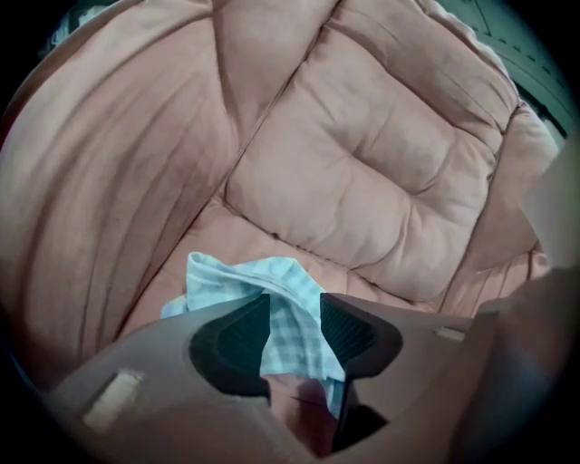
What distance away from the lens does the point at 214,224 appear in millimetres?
137

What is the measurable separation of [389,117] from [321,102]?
3.47 inches

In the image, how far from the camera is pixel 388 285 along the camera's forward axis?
173 millimetres

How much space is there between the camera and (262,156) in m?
0.138

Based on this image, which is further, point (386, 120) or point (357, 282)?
point (357, 282)

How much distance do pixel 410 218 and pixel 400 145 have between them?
0.100 meters

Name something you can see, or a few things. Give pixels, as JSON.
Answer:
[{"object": "checked shirt", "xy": [264, 281]}]

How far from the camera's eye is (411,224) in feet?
0.504

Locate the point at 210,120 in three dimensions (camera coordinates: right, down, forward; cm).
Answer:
(-7.1, -9.2, 9.1)

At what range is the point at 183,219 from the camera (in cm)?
10.4

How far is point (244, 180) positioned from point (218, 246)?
0.249 ft

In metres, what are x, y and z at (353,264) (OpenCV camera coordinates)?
(0.090, 0.055, 0.188)

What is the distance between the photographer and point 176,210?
93 mm

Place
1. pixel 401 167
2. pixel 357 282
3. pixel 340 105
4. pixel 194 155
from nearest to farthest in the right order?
pixel 194 155 < pixel 340 105 < pixel 401 167 < pixel 357 282

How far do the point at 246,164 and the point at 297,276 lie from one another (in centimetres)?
13.5

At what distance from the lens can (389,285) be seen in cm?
17.3

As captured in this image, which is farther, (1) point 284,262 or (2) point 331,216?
(2) point 331,216

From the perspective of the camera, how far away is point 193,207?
111 millimetres
